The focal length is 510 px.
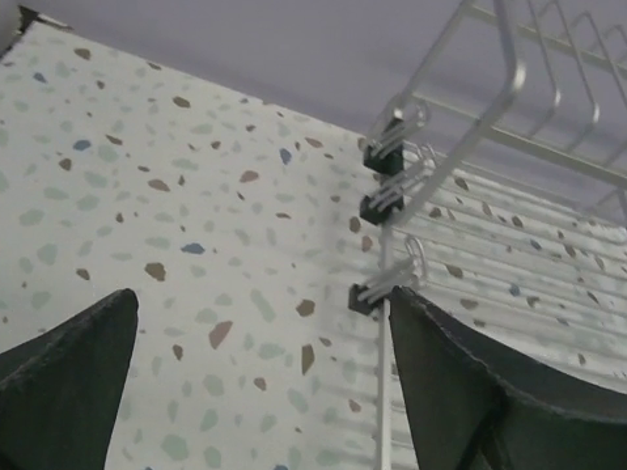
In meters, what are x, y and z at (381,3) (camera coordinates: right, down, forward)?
(0.065, -0.221, 0.477)

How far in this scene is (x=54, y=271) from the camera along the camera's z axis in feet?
1.269

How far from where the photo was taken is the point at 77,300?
15.03 inches

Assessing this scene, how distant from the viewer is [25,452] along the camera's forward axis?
0.083m

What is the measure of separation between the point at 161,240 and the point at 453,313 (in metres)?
0.282

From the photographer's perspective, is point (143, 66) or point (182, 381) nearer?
point (182, 381)

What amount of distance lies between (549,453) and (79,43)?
58.5 cm

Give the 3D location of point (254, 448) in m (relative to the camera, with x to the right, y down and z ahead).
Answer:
(-0.043, 0.153, 0.371)

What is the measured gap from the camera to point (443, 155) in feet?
2.014

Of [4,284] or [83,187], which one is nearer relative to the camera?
[4,284]

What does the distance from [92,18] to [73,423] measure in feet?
1.791

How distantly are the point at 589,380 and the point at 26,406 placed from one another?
546mm

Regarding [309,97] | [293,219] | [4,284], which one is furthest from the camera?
[309,97]

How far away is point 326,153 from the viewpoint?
558 millimetres

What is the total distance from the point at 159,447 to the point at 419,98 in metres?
0.389

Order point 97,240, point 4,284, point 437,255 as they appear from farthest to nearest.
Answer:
point 437,255, point 97,240, point 4,284

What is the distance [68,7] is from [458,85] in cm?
42.7

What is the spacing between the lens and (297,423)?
39.1 cm

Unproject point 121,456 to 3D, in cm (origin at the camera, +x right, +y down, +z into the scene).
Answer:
(-12.8, 14.7, 33.8)

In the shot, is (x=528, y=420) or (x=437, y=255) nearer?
(x=528, y=420)

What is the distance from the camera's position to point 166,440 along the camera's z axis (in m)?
0.353

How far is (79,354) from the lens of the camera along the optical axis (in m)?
0.104

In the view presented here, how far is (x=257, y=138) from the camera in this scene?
53.7 centimetres
